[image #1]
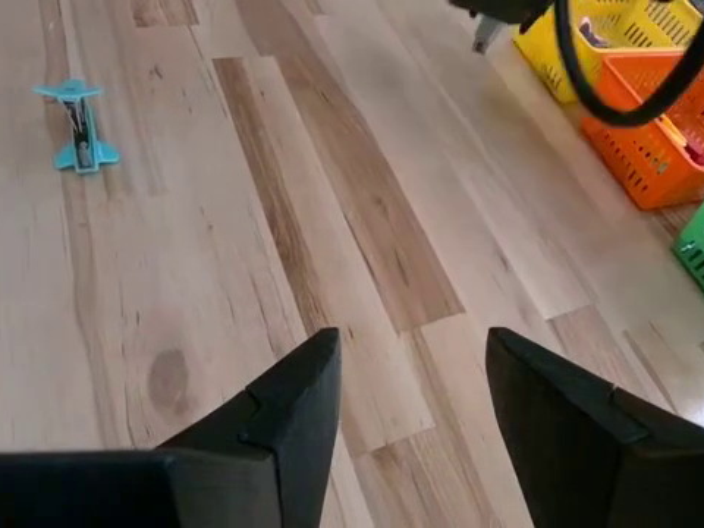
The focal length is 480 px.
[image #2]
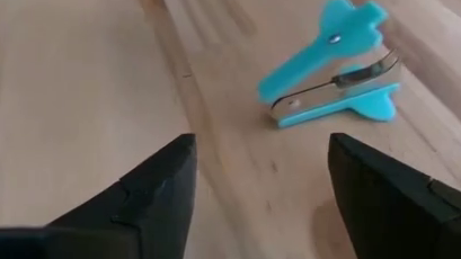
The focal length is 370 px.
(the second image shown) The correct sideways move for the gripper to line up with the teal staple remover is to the right.
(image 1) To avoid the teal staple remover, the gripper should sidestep right.
